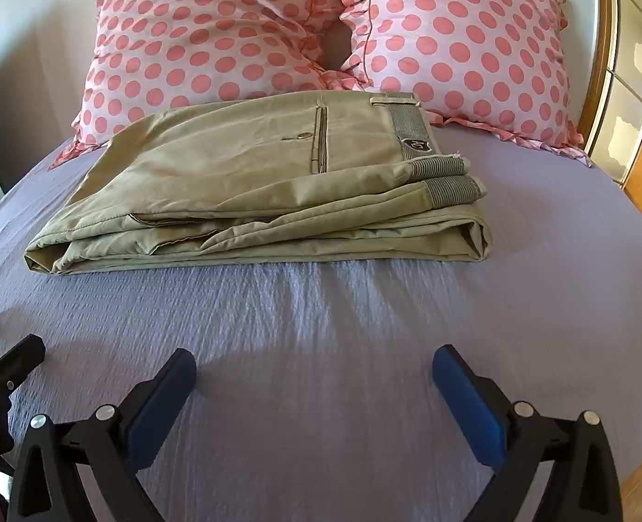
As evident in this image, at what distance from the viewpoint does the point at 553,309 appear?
12.8cm

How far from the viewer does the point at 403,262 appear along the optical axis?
153 mm

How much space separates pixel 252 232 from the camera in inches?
5.38

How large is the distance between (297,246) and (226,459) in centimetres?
10.8

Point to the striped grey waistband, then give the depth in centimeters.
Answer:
(410, 129), 22.8 centimeters

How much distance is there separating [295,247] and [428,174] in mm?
84

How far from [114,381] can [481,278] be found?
0.20 m

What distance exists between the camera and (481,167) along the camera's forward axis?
244 mm

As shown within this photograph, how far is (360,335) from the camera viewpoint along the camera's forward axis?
0.402 ft

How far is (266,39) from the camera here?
0.33 meters

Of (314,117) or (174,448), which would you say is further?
(314,117)

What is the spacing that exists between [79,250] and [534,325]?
0.896 ft

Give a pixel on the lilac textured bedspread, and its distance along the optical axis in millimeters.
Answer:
(339, 339), 121 millimeters

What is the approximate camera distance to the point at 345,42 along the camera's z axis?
0.39 m

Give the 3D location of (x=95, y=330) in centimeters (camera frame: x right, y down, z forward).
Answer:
(-12.5, 3.8, 11.8)

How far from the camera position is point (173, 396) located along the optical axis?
83 millimetres

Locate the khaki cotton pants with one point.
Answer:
[260,182]

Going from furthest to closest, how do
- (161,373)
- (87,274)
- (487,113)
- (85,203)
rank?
(487,113), (85,203), (87,274), (161,373)

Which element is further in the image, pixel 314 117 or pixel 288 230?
pixel 314 117

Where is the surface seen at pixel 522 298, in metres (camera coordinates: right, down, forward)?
(0.117, 0.021, 0.135)
